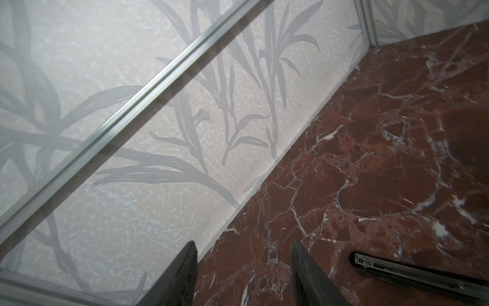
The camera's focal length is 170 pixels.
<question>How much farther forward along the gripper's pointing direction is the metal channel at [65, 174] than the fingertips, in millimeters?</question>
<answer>220 mm</answer>
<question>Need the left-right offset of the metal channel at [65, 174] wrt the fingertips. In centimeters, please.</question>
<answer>Left by 34.1 cm</answer>
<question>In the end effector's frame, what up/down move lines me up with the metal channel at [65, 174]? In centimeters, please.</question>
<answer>Down by 9.7 cm</answer>
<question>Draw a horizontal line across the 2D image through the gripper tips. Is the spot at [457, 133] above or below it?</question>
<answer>Above</answer>
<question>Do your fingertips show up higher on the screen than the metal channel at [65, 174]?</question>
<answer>No</answer>
